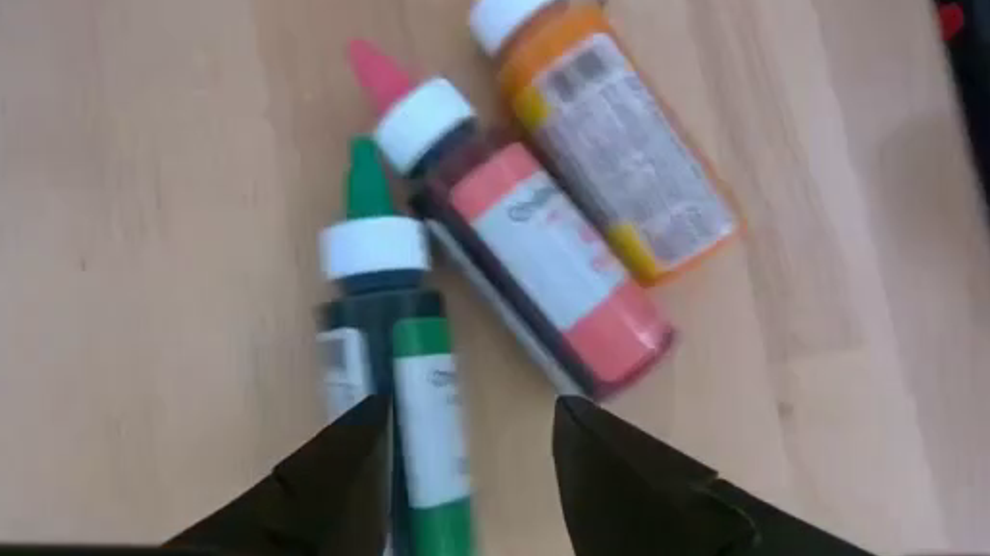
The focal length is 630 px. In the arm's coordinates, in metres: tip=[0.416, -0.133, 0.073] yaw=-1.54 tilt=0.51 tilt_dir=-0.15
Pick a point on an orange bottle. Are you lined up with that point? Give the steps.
Orange bottle: pixel (642, 183)
Spot straight below the gripper: (437, 420)
Offset right in the image ≈ 0.057 m
Offset up in the image ≈ 0.064 m
Image right, in the arm's axes = (cos(yaw), sin(yaw)) = (cos(-1.54), sin(-1.54)) = (0.031, -1.000)
Image up, in the arm's axes = (-sin(yaw), cos(yaw)) = (1.000, 0.031)
Move = offset right × image right + offset up × image up = 0.057 × (0.031, -1.000) + 0.064 × (1.000, 0.031) = (0.066, -0.055) m
New position = tip + move = (0.416, -0.133) + (0.066, -0.055) = (0.482, -0.188) m
Distance to move = √(0.066² + (-0.055)²) = 0.086 m
Lined up (within 0.02 m)? 0.086 ≥ 0.02, so no
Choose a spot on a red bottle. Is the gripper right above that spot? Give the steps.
Red bottle: pixel (513, 231)
Spot straight below the gripper: (437, 420)
Offset right in the image ≈ 0.020 m
Offset up in the image ≈ 0.048 m
Image right, in the arm's axes = (cos(yaw), sin(yaw)) = (cos(-1.54), sin(-1.54)) = (0.031, -1.000)
Image up, in the arm's axes = (-sin(yaw), cos(yaw)) = (1.000, 0.031)
Move = offset right × image right + offset up × image up = 0.020 × (0.031, -1.000) + 0.048 × (1.000, 0.031) = (0.049, -0.019) m
New position = tip + move = (0.416, -0.133) + (0.049, -0.019) = (0.465, -0.152) m
Distance to move = √(0.049² + (-0.019)²) = 0.053 m
Lined up (within 0.02 m)? 0.053 ≥ 0.02, so no
